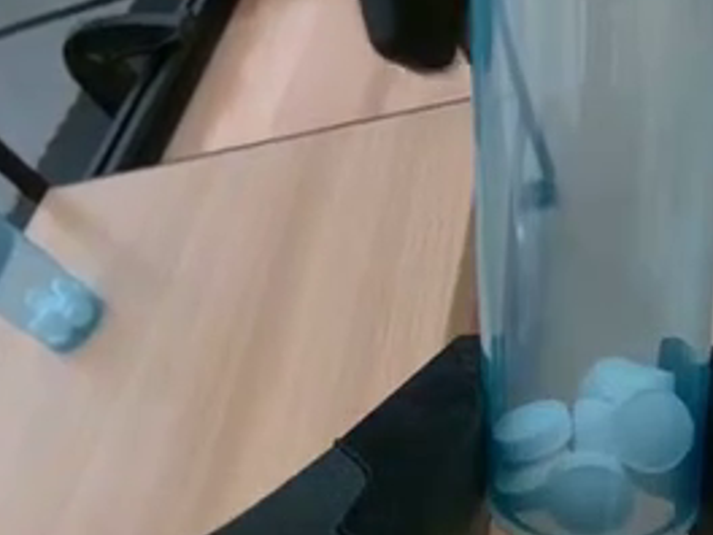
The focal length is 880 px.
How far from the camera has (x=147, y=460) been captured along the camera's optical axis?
0.250 meters

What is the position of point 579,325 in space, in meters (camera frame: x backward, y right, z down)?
(-0.078, 0.020, 0.005)

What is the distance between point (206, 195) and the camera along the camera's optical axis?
0.315m

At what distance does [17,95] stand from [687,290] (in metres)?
2.922

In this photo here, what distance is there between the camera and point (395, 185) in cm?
26.8

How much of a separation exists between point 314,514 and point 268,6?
1.469 ft

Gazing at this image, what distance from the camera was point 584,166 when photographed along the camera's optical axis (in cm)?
7.3

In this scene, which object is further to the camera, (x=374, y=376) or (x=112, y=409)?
(x=112, y=409)

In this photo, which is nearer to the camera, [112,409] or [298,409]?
[298,409]

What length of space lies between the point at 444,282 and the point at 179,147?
0.775ft

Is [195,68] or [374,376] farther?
[195,68]

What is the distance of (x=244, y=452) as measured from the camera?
0.766ft

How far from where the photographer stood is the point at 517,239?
7.9 cm

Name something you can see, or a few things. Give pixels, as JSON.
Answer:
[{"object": "pale blue clear bottle", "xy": [592, 204]}]

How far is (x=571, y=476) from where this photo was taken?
0.081 meters

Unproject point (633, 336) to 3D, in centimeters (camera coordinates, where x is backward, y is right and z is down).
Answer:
(-7.7, 2.5, 0.6)

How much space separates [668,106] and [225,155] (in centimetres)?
26.4

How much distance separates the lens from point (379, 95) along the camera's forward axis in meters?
0.382
